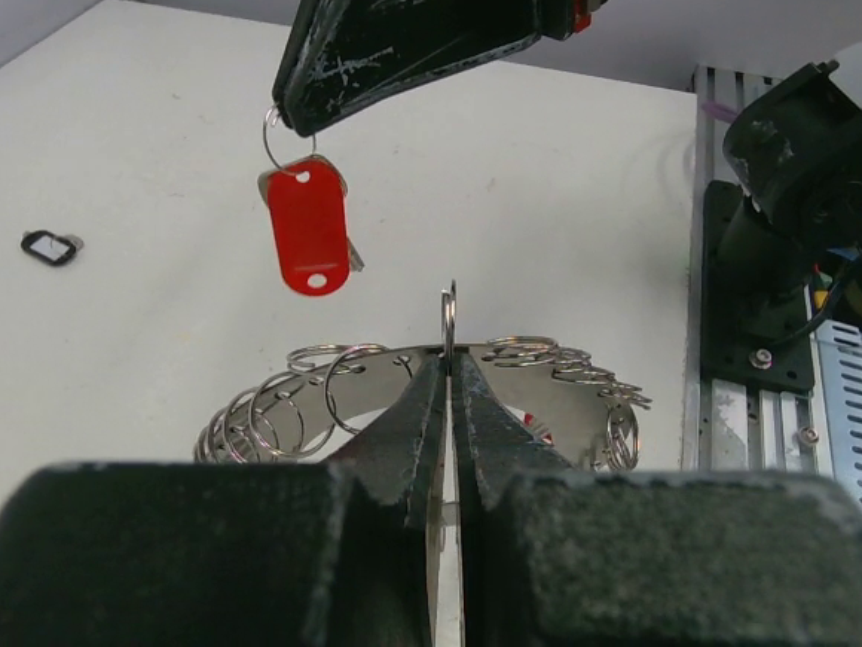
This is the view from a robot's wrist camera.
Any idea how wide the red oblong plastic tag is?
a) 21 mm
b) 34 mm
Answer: a) 21 mm
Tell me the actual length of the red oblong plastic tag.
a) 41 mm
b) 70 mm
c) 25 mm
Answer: a) 41 mm
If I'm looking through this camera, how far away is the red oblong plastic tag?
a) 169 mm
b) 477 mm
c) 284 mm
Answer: a) 169 mm
